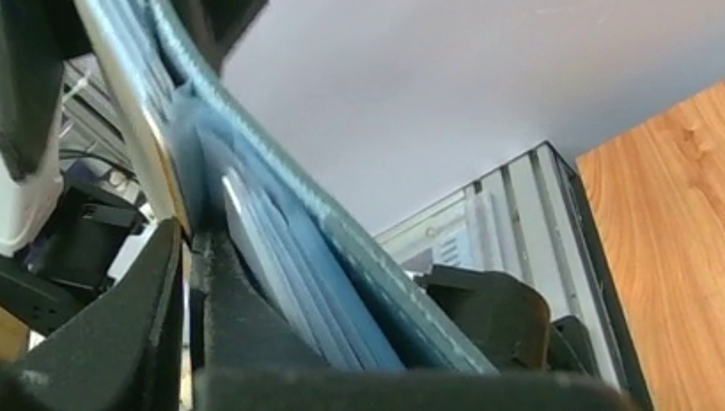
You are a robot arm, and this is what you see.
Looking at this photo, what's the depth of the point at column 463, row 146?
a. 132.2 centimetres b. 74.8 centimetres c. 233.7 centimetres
b.
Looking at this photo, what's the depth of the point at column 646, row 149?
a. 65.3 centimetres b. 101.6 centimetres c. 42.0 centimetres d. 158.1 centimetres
a.
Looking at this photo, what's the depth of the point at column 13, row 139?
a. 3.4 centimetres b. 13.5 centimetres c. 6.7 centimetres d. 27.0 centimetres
b.
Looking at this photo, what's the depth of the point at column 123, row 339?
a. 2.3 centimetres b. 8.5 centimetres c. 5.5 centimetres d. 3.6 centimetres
b.
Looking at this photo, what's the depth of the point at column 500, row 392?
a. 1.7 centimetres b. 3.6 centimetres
b.
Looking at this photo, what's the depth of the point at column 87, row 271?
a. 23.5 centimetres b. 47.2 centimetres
b.
